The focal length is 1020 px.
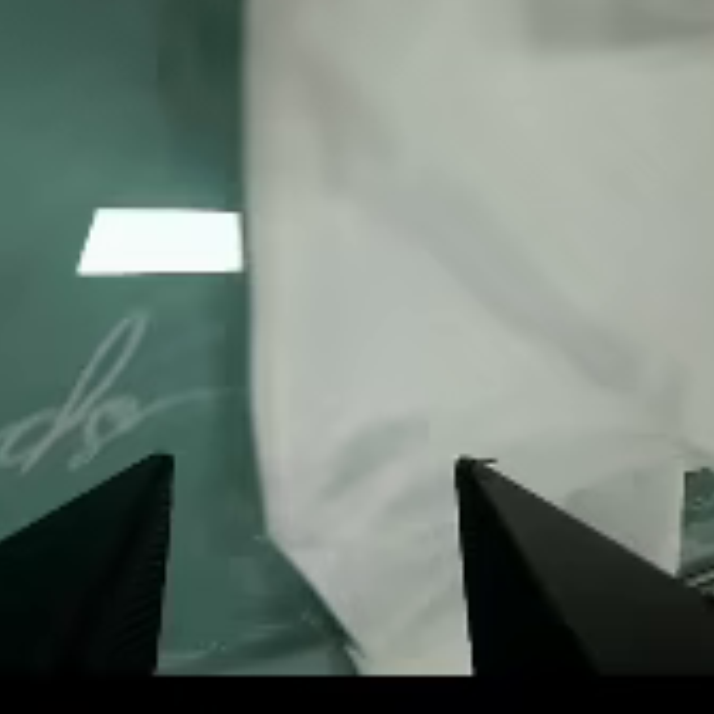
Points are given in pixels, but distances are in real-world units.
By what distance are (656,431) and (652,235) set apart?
11.9 centimetres

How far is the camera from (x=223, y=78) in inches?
7.47

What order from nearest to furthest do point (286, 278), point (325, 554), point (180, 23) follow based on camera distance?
point (180, 23)
point (286, 278)
point (325, 554)

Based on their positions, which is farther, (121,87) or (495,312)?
(495,312)

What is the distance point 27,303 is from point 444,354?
0.424 ft

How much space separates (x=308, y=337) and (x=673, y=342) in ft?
0.551

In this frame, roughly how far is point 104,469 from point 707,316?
0.748ft

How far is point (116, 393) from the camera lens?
0.753ft

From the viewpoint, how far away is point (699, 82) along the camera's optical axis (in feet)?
0.908

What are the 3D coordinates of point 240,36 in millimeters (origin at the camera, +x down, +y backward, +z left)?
(-59, -186, 22)

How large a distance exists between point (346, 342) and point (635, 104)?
98 mm

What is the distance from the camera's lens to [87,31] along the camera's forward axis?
17.0 centimetres

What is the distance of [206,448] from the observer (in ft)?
0.853

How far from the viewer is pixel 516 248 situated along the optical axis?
0.280 meters

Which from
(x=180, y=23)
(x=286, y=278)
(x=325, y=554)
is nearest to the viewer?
(x=180, y=23)

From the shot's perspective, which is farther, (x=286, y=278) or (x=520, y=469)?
(x=520, y=469)

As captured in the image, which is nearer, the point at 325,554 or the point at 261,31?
the point at 261,31

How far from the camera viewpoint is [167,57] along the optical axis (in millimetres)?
181

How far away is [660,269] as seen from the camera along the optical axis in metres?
0.330

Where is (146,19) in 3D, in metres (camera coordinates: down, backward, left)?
(-0.058, -0.174, 0.036)

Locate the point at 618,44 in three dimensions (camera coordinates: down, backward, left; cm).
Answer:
(-7.6, -24.9, -6.4)

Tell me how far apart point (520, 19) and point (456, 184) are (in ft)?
0.138

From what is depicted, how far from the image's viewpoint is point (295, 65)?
198mm
